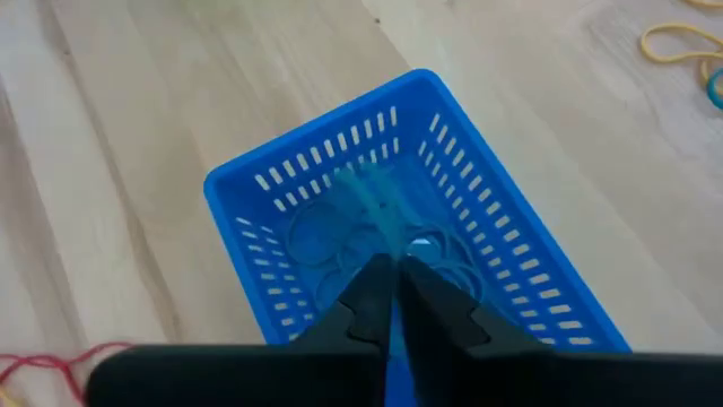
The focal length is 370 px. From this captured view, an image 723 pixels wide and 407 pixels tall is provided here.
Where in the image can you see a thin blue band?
(372,209)

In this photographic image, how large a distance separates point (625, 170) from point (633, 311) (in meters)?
0.08

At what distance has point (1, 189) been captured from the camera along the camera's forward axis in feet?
0.72

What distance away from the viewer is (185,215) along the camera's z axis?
0.685ft

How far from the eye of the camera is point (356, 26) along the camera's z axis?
0.24 metres

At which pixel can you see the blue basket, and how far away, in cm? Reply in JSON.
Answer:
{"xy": [452, 158], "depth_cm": 17.5}

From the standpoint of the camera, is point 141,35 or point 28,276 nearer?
point 28,276

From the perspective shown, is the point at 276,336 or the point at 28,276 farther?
the point at 28,276

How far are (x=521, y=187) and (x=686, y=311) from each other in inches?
3.93

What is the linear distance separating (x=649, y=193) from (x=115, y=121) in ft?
1.05

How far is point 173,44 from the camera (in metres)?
0.24

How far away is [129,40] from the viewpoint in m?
0.25

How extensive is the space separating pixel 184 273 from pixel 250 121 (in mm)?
96

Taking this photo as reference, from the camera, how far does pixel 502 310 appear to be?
181mm

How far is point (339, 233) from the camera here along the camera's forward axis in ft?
0.65

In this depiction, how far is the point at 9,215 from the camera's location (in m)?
0.21

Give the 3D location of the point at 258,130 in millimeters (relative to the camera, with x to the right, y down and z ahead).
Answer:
(-64, -45, 223)

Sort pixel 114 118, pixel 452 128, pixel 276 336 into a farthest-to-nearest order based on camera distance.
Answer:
1. pixel 114 118
2. pixel 452 128
3. pixel 276 336

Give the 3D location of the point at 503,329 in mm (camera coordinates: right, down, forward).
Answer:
(25, 22, 64)
